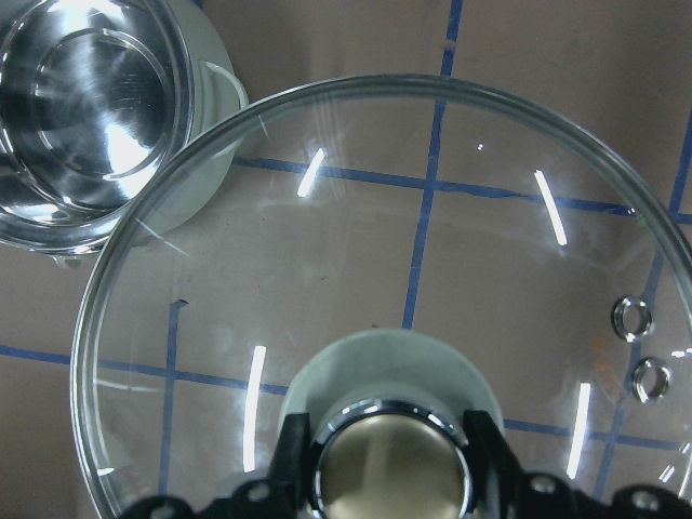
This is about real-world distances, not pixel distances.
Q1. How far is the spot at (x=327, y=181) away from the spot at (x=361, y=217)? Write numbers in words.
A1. Five centimetres.

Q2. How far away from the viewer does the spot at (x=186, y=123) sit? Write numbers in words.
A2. Thirty-seven centimetres.

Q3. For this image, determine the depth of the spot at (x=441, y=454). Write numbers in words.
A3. Thirteen centimetres.

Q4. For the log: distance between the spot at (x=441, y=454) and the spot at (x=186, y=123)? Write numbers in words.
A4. Thirty-one centimetres.

